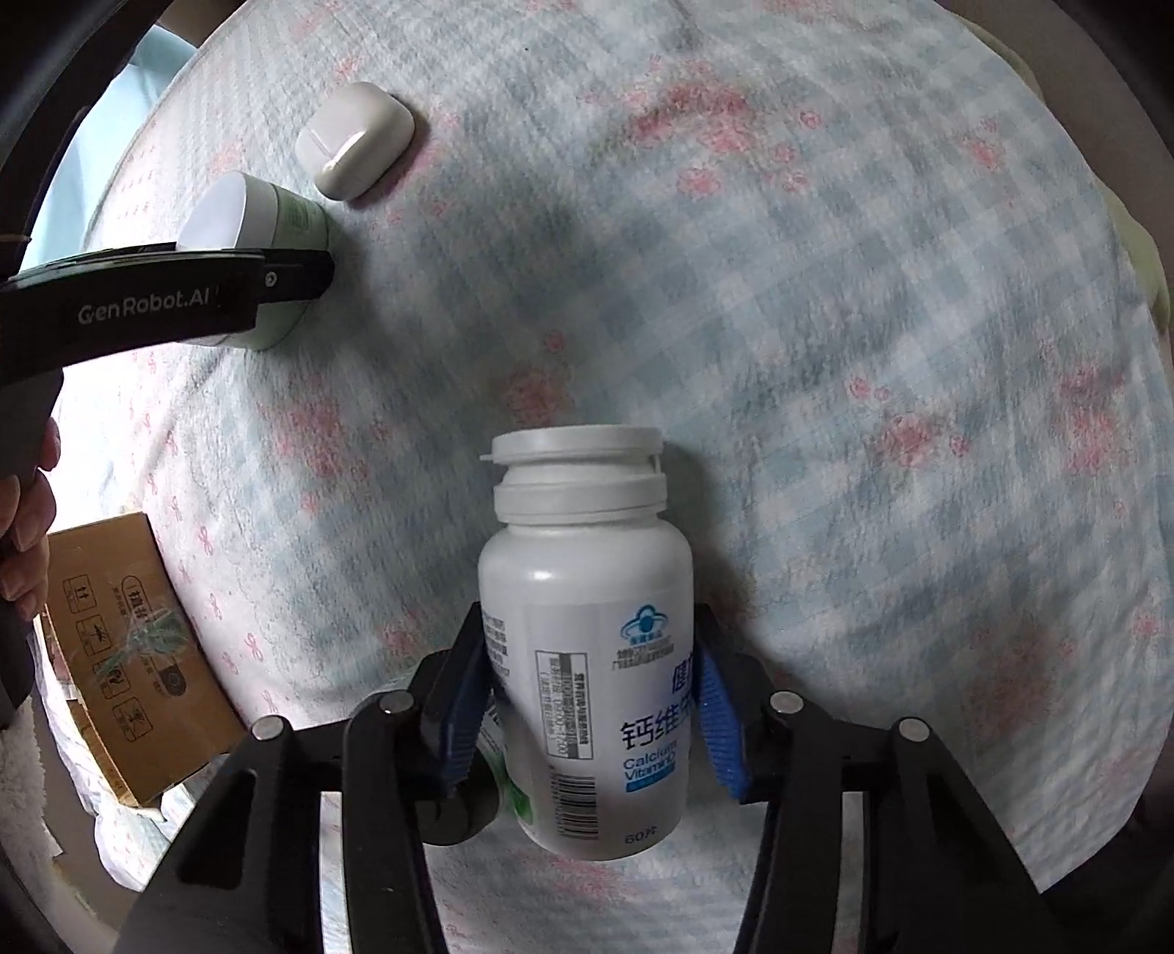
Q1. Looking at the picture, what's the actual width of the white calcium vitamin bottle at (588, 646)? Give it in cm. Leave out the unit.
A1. 4.6

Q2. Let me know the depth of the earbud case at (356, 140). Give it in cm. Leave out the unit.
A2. 10.4

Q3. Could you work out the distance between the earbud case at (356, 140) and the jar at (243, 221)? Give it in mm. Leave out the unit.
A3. 47

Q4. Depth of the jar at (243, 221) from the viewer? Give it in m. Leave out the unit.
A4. 0.095

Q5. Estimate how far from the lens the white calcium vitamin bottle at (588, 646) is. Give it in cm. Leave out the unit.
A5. 8.3

